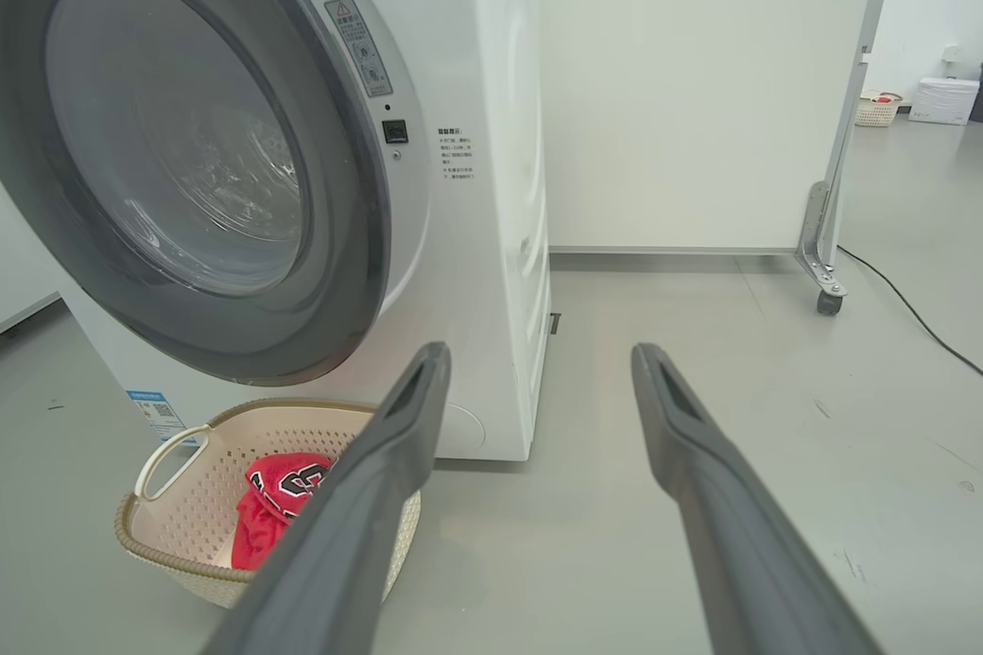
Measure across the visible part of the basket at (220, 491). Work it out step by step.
True span ≈ 22.3 cm
Endpoints: (163, 570), (288, 399)
Span in the image = √((288 − 163)² + (570 − 399)²) = 212 px
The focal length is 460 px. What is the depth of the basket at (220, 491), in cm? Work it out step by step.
Distance from the camera = focal length × true span ÷ span in the image = 460 × 22.3 ÷ 212 = 48.4 cm
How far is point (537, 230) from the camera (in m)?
0.74
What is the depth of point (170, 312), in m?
0.52
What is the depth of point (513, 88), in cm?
50.1
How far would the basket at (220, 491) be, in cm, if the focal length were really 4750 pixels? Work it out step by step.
Distance from the camera = focal length × true span ÷ span in the image = 4750 × 22.3 ÷ 212 = 499.6 cm
